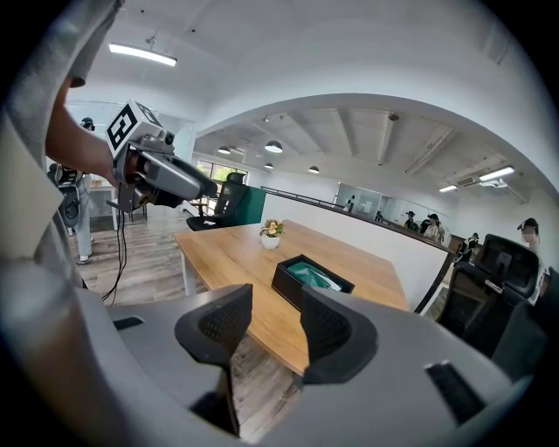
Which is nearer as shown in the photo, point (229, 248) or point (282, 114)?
point (229, 248)

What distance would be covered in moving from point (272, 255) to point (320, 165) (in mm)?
6468

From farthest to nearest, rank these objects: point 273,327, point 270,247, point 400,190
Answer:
point 400,190
point 270,247
point 273,327

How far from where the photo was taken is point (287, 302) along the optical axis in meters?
0.348

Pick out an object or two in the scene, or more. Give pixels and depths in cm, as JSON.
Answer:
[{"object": "box", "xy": [310, 281], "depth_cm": 34.3}]

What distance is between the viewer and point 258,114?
1.787m

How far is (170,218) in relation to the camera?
8.123ft

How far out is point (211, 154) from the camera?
5.113 m

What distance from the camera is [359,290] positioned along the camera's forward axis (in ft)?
1.503

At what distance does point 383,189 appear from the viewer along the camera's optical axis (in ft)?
15.977

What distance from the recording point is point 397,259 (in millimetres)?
811

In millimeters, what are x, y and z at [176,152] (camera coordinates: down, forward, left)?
(-2122, 3174, 3228)

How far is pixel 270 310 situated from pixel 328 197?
6192 mm

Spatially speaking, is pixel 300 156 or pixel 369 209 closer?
pixel 369 209

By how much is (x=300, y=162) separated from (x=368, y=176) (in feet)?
10.895

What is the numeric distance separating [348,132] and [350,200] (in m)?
3.057

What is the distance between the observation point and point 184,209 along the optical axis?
3.171 m

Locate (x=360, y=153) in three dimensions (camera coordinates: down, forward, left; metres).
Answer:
(-3.035, 5.015, -3.538)
